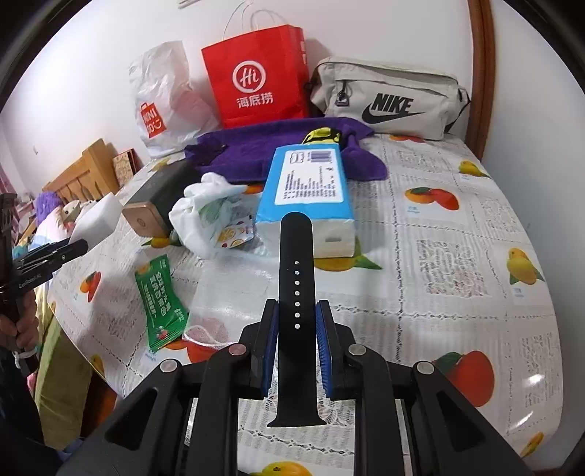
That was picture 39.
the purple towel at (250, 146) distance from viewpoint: 45.2 centimetres
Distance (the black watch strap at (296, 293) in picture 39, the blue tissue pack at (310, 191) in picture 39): 12.3 centimetres
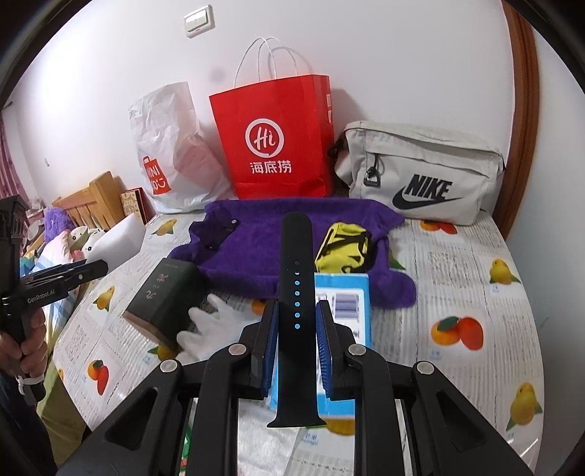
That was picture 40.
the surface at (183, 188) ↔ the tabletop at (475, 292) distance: 61.5 centimetres
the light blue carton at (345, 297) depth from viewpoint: 23.2 centimetres
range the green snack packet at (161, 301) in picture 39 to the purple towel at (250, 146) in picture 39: 37.3 centimetres
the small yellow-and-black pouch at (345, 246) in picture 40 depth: 33.3 centimetres
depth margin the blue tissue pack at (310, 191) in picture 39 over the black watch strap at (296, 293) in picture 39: 9.2 centimetres
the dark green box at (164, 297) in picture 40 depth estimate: 25.6 centimetres
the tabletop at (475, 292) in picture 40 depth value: 26.4 centimetres
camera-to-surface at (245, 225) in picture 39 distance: 27.8 centimetres
